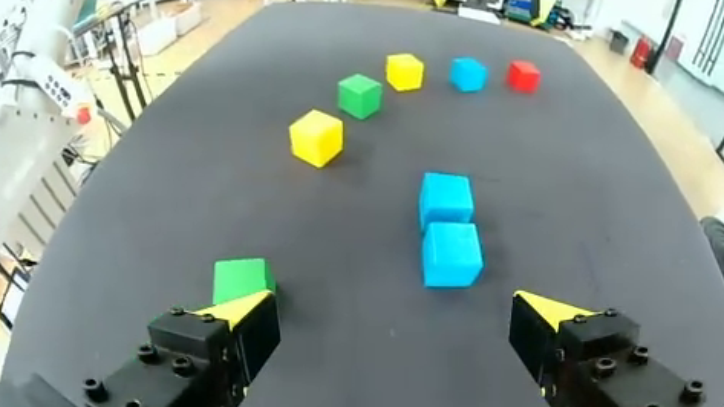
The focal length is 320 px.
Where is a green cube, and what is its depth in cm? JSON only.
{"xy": [360, 94], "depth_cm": 28.9}
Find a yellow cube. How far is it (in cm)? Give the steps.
Pixel: (316, 132)
Edges: (305, 159), (327, 115)
Size in the image = √((327 - 305)² + (159 - 115)²) = 49 px
Actual size ≈ 3.9 cm
Depth = focal length × actual size / size in the image = 320 × 3.9 / 49 = 25.5 cm
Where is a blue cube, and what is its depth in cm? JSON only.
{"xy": [452, 247], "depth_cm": 18.5}
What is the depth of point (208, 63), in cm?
37.2
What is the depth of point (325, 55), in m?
0.405
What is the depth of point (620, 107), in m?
0.435
